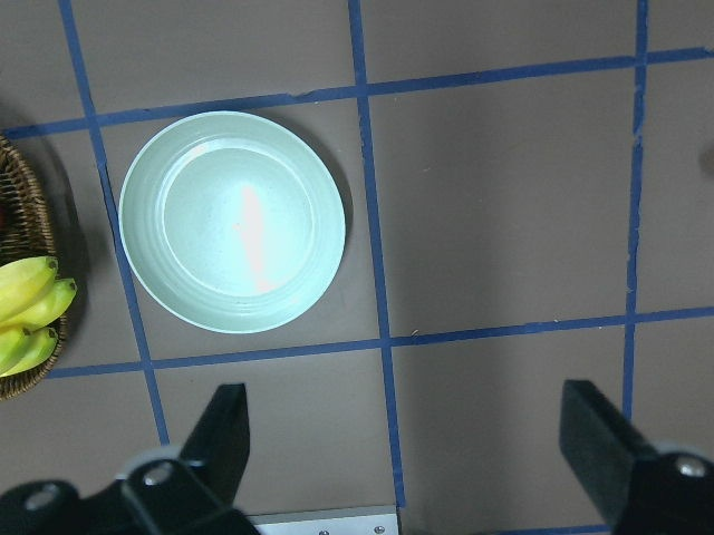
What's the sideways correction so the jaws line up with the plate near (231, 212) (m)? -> 0.14 m to the left
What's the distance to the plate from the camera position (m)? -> 0.47 m
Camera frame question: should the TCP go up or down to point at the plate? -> up
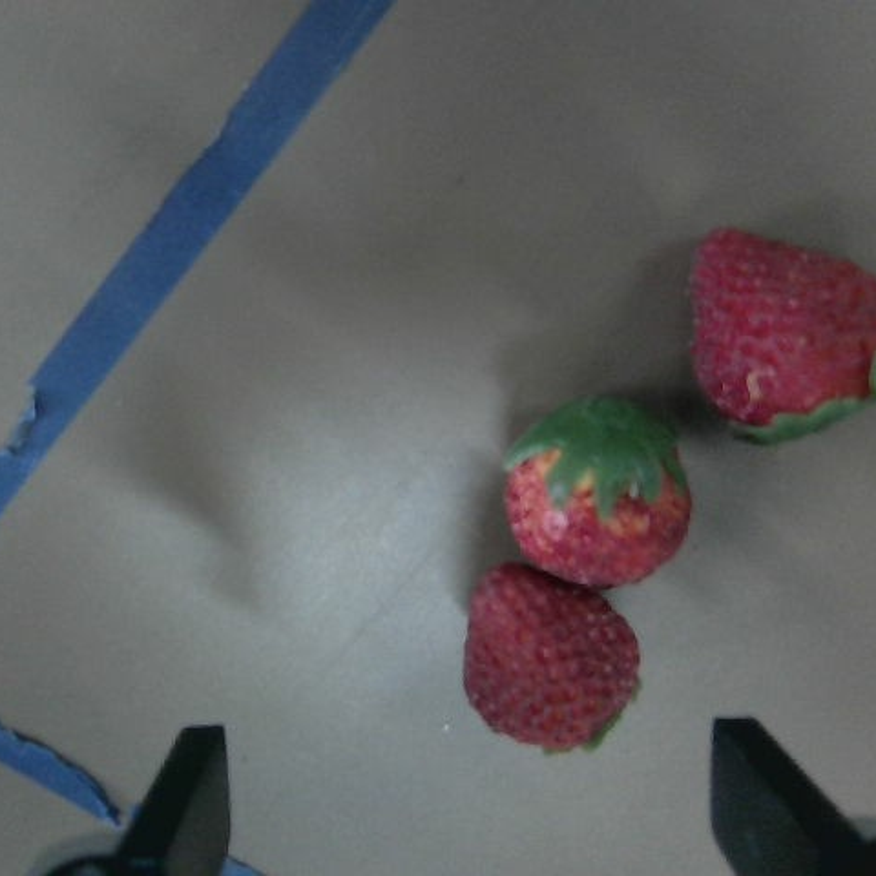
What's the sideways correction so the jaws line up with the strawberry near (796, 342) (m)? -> 0.05 m to the right
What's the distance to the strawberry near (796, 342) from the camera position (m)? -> 0.13 m
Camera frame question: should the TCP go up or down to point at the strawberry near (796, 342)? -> up
